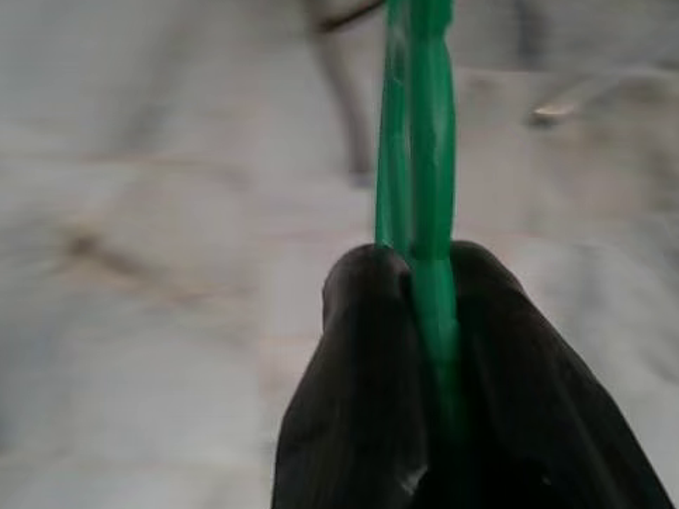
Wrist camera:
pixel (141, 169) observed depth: 80 centimeters.
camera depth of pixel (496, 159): 94 centimeters.
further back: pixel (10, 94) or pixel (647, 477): Pixel (10, 94).
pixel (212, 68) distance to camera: 85 centimeters.
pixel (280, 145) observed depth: 84 centimeters.
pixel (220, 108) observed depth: 84 centimeters.
